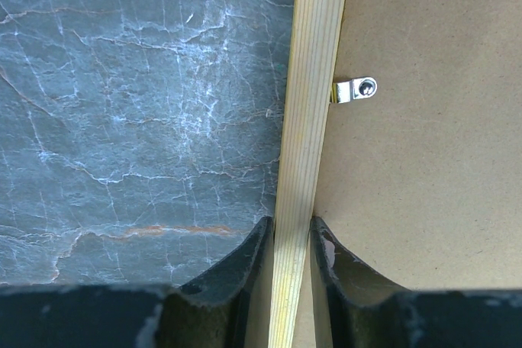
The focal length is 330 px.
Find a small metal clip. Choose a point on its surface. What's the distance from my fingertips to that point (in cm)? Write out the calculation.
Where the fingertips would meet: pixel (291, 225), depth ≈ 14.9 cm
Small metal clip: pixel (354, 89), depth ≈ 12.6 cm
Ahead = object depth − fingertip depth = 12.6 − 14.9 = -2.3 cm
Right of the fingertips ≈ 2.4 cm
Down from the fingertips ≈ -5.5 cm
Distance = √(ahead² + right² + down²) = √((-2.3)² + 2.4² + (-5.5)²) = 6.4 cm
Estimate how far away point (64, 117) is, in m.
0.134
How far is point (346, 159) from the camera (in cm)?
14.3
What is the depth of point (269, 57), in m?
0.126
